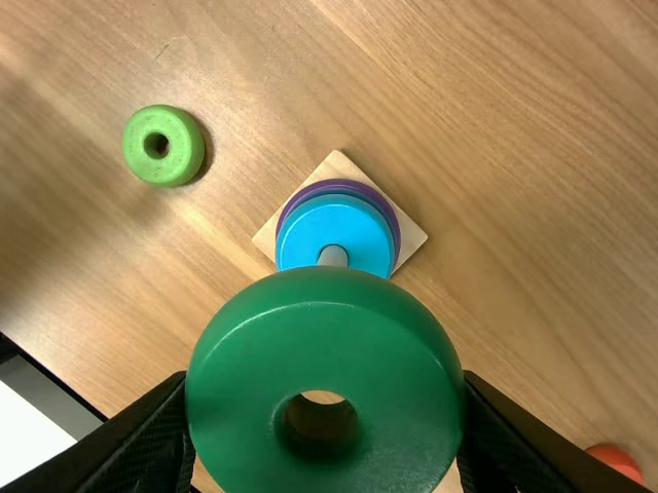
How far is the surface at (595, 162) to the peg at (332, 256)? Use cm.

Around 19.6 centimetres, point to point.

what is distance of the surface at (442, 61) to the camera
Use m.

0.254 metres or so.

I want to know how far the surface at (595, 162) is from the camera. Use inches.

10.2 inches.

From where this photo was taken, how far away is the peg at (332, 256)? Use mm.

About 195 millimetres from the camera.

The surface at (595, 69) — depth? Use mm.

Maybe 248 millimetres.

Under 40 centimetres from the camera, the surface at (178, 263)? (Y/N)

Y

